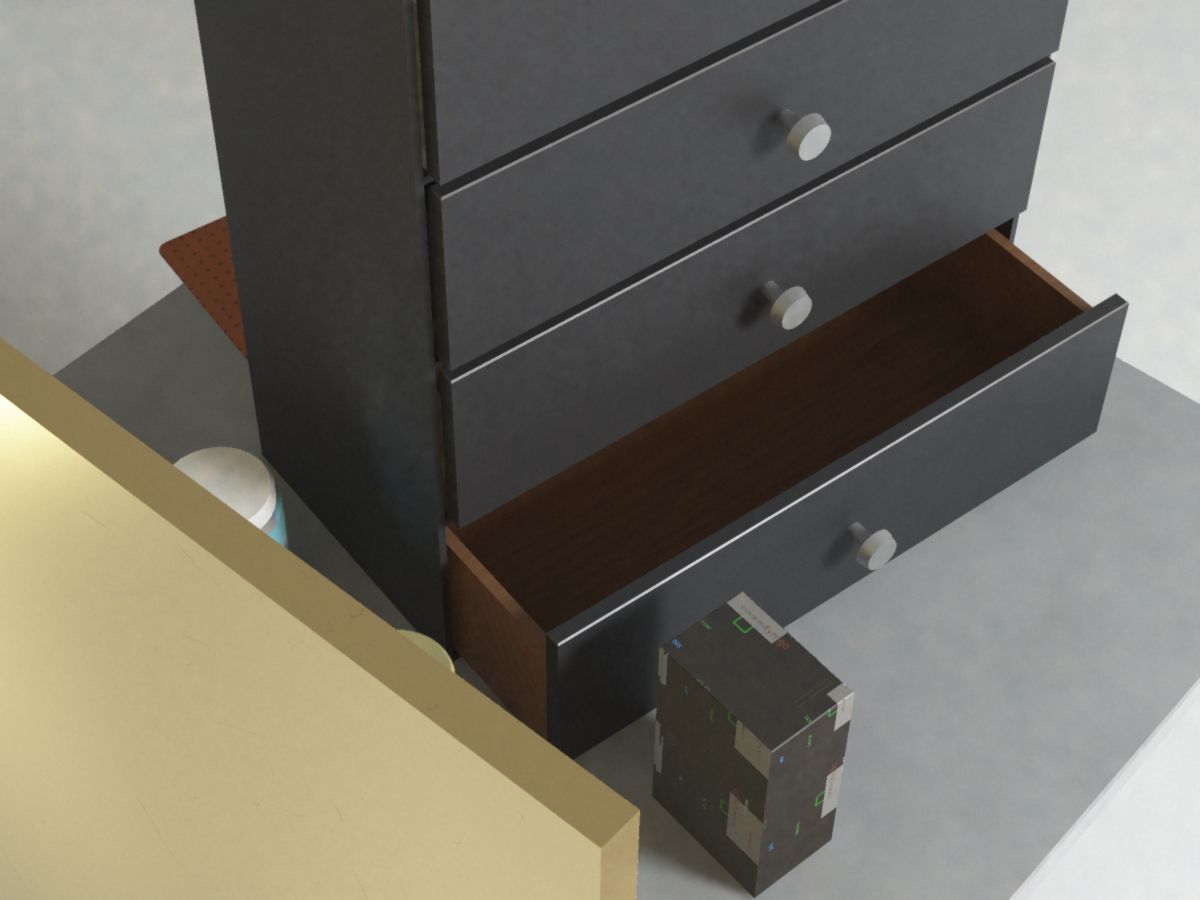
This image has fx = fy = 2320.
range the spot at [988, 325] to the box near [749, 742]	0.49 metres
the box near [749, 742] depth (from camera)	1.29 metres
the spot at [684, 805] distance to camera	1.40 metres
